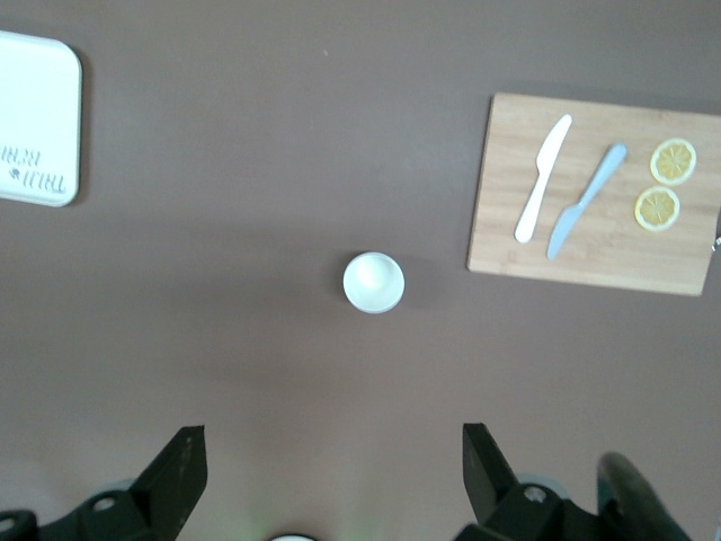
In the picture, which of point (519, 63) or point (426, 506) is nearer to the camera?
point (519, 63)

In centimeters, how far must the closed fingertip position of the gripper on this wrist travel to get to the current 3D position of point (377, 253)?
46.0

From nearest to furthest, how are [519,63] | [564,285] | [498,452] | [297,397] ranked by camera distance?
[498,452] < [519,63] < [564,285] < [297,397]

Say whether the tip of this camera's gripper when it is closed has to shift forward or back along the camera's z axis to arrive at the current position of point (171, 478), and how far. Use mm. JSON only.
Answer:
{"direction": "back", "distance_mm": 41}

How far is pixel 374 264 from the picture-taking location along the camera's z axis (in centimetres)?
62.0

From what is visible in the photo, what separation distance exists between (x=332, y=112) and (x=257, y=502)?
63.1 centimetres

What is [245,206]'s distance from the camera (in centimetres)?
62.4

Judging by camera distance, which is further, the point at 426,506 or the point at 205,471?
the point at 426,506

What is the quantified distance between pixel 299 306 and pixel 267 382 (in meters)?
0.136

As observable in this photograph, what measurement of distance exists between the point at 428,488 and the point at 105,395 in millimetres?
544

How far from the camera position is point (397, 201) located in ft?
2.015

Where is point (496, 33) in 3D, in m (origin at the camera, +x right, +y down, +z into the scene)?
(0.174, -0.312, 0.565)

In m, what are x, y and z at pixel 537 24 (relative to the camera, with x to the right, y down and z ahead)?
(0.227, -0.322, 0.561)

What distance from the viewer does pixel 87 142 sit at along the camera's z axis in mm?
614

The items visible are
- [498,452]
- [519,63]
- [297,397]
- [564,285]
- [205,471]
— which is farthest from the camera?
[297,397]

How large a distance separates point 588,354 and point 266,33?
2.117ft

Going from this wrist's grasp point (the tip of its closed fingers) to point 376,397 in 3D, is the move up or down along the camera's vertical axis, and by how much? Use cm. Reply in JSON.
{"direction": "down", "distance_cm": 13.4}

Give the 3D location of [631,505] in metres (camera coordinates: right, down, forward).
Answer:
(0.059, 0.052, 0.096)

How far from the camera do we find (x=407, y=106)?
1.929 ft

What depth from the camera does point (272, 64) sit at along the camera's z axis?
1.916 feet

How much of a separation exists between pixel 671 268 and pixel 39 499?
1.076 m

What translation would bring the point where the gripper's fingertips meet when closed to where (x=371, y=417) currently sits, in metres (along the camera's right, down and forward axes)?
(0.023, 0.168, 0.520)

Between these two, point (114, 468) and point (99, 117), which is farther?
point (114, 468)

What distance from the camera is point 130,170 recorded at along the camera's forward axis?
0.620 metres

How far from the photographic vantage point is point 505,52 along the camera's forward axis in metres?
0.569

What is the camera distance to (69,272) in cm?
65.5

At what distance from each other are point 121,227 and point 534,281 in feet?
1.999
